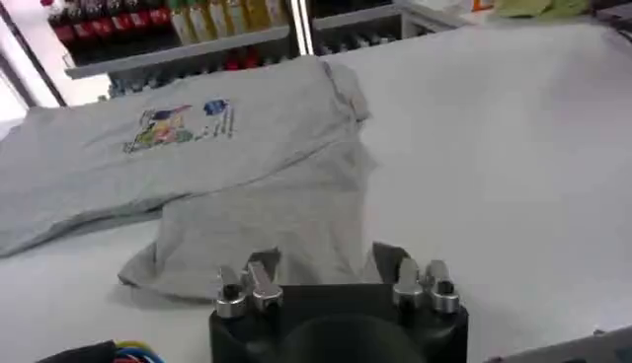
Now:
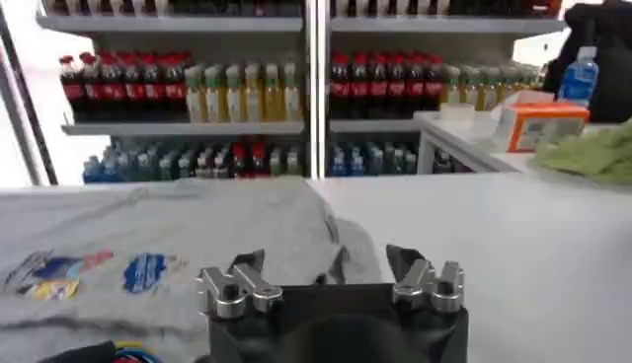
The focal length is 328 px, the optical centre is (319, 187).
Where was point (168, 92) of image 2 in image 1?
[153, 17]
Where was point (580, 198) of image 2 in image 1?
[521, 35]
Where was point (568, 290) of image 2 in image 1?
[484, 89]
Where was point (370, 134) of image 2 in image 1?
[355, 27]
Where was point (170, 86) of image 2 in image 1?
[154, 11]
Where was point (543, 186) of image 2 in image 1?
[493, 32]
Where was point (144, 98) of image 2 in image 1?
[132, 27]
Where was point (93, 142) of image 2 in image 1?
[97, 85]
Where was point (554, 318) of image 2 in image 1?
[469, 104]
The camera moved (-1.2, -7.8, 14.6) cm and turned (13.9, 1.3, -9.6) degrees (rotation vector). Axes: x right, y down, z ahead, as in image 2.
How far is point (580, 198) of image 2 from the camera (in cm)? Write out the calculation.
Same point in image 1: (521, 35)
Lens distortion: small
With the camera's turn undone = (521, 35) rotated by (-13.9, -1.3, 9.6) degrees = (513, 156)
Shift in x = 513 - 580 = -67 px
Pixels from centre = 513 - 319 = 194 px
Depth = (focal length × move right - pixels from centre × move ahead) / shift = (328 × (-1.2) - 194 × 14.6) / (-67) = (-393.6 - 2832.4) / (-67) = -3226 / (-67) = 48.1 cm
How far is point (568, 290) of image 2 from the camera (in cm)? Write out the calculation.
Same point in image 1: (484, 89)
Lens distortion: small
With the camera's turn undone = (484, 89) rotated by (-13.9, -1.3, 9.6) degrees = (477, 198)
Shift in y = 198 - 290 = -92 px
Pixels from centre = 198 - 187 = 11 px
Depth = (focal length × move down - pixels from centre × move ahead) / shift = (328 × (-7.8) - 11 × 14.6) / (-92) = (-2558.4 - 160.6) / (-92) = -2719 / (-92) = 29.6 cm
